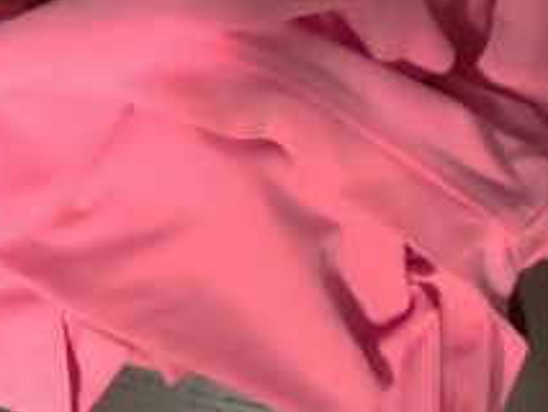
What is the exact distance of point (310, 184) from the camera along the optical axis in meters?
0.21

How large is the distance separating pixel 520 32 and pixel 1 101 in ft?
0.45

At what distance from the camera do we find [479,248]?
19.9 centimetres

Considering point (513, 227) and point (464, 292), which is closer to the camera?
point (513, 227)

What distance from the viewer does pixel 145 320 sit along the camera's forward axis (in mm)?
234

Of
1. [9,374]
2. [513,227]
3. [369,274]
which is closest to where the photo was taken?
[513,227]

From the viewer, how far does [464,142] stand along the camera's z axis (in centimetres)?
20.0

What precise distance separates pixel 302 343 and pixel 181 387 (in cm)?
6.2

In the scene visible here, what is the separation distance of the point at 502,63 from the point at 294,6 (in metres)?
0.06

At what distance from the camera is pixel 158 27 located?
20.2cm

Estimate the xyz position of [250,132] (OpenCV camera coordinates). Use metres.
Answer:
(-0.005, -0.017, 0.202)

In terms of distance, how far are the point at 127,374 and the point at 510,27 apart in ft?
0.51

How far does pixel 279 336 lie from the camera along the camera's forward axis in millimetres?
224

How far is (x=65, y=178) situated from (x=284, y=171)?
6.9 centimetres

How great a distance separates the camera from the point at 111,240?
23.8 cm

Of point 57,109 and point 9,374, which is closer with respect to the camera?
point 57,109

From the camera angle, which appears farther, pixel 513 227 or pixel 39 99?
pixel 39 99

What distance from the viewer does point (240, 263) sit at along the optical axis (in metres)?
0.22

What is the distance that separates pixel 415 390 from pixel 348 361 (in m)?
0.03

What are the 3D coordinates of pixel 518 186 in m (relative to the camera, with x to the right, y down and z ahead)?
(0.060, -0.005, 0.200)

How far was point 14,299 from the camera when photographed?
9.76 inches

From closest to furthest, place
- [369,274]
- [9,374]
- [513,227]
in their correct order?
[513,227], [369,274], [9,374]

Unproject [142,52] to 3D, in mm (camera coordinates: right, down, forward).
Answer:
(-30, -36, 207)
